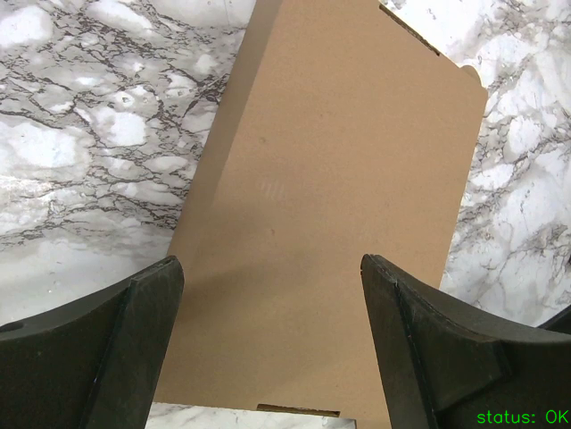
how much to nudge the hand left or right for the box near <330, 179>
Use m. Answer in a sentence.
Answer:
Taken left-right from the claw, the box near <330, 179> is located 0.033m right.
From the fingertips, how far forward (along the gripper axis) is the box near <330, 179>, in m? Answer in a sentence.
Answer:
Along the gripper's pointing direction, the box near <330, 179> lies ahead of the fingertips by 0.070m.
